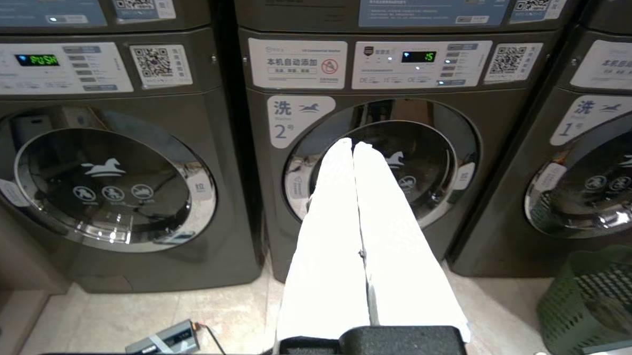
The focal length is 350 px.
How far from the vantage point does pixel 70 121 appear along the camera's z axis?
76.4 centimetres

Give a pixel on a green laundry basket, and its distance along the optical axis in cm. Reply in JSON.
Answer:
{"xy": [602, 300], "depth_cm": 122.9}

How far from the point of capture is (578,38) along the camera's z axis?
0.716m

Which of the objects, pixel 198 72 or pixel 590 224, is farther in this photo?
pixel 590 224

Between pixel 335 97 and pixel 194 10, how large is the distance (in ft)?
1.038

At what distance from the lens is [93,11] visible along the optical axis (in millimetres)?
599

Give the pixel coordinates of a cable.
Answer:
[213, 337]

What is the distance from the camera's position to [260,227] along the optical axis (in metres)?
1.200

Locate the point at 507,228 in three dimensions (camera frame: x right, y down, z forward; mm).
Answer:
(634, 170, 1142)

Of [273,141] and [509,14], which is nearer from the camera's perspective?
[509,14]

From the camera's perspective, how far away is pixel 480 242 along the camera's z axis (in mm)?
1214

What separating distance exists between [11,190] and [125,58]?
0.557 m

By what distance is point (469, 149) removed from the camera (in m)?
0.910

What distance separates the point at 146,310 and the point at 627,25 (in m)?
1.573

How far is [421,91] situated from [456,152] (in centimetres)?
24.4

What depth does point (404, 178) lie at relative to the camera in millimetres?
967

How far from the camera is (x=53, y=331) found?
1.224m

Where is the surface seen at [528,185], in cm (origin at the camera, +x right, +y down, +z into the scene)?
(61.3, 2.3, 99.4)
